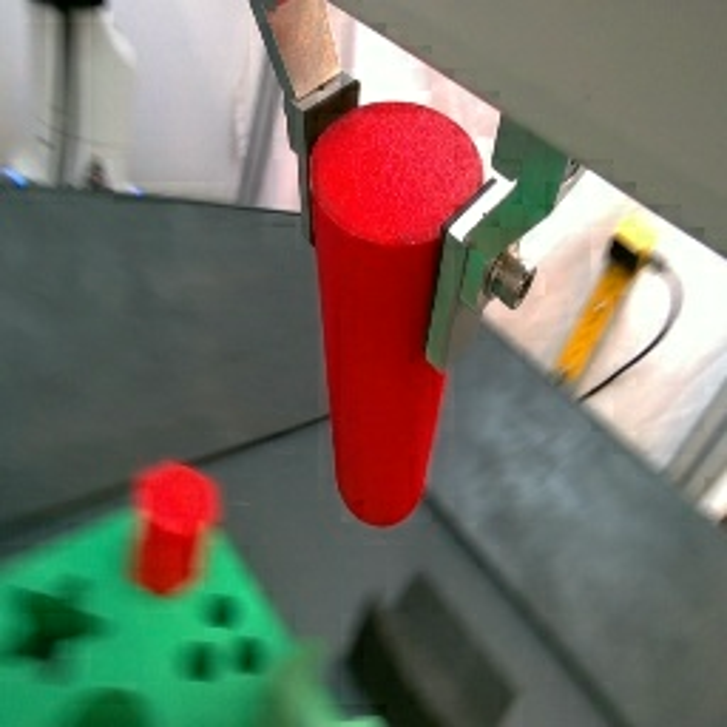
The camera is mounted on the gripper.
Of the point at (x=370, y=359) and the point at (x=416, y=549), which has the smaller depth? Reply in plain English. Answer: The nearer one is the point at (x=370, y=359).
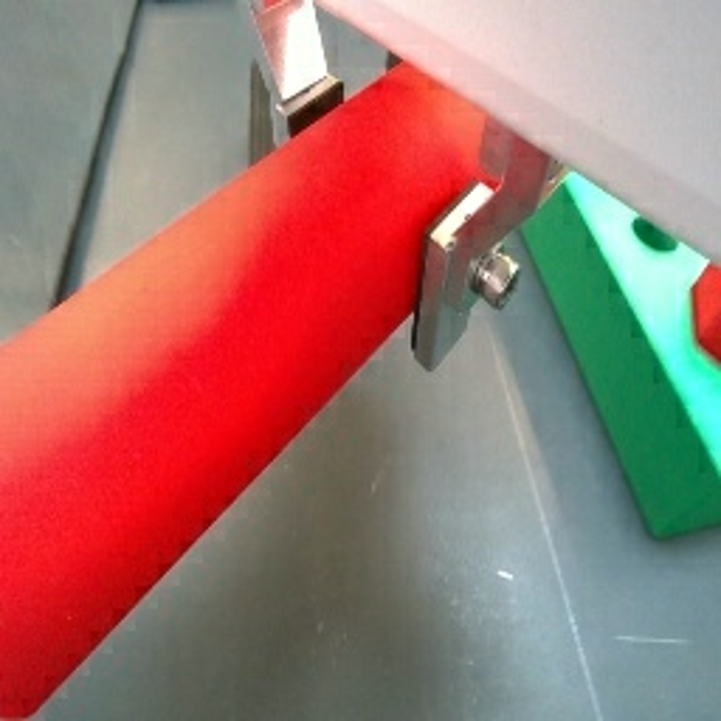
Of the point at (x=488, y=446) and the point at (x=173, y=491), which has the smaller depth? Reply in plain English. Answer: The nearer one is the point at (x=173, y=491).
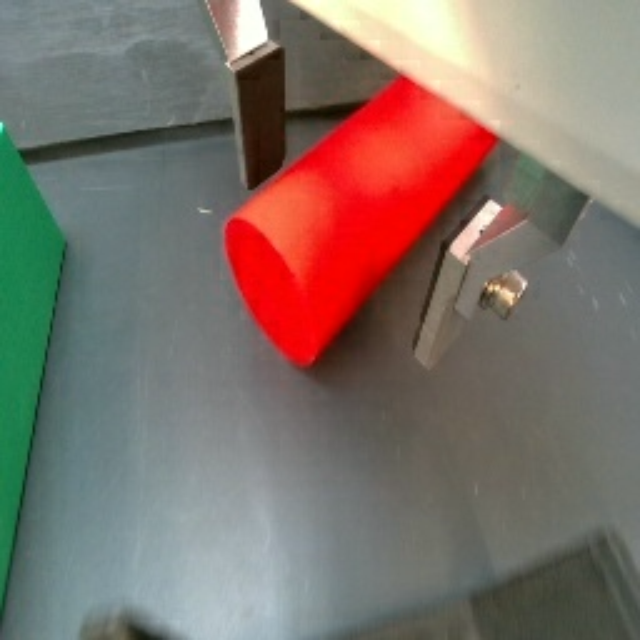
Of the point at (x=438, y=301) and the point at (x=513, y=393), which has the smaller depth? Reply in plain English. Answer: The nearer one is the point at (x=438, y=301).
